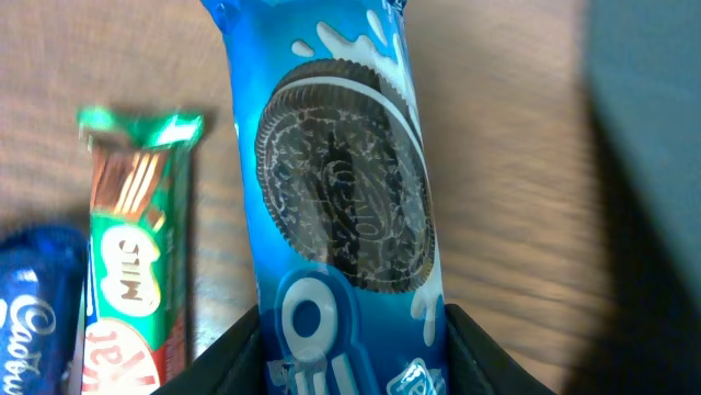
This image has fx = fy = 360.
The point at (526, 327) vs the blue cookie packet at (341, 209): is the first one farther from the camera? Write 1 for yes and 0 for no.
=> 1
The point at (409, 176) vs the point at (93, 290): is the first one farther from the camera? Write 1 for yes and 0 for no.
=> 0
The point at (451, 162) vs the point at (180, 245): is the first one farther from the camera? Write 1 for yes and 0 for no.
=> 1
For this image, determine the depth of the point at (221, 180). Reply in plain English.
=> Roughly 13.9 cm.
The point at (209, 212) — depth? Reply in plain English.
=> About 13.6 cm.
Work out how far the point at (93, 290) is from the point at (209, 212). Reply in plain English.
=> About 4.4 cm apart.
